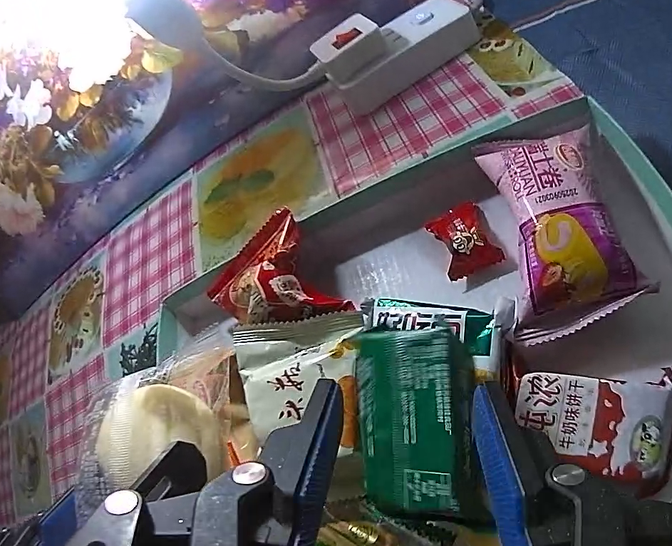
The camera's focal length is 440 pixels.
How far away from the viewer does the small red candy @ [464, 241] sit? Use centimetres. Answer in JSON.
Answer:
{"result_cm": 20.7}
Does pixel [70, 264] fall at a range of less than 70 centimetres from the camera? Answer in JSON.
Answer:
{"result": true}
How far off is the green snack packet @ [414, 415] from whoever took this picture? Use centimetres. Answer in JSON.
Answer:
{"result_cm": 14.7}
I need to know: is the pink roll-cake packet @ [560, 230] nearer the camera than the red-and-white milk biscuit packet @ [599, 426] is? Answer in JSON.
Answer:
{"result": false}
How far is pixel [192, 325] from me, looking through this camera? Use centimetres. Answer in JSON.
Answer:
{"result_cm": 29.1}
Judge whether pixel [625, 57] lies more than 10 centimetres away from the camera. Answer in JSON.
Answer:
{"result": true}
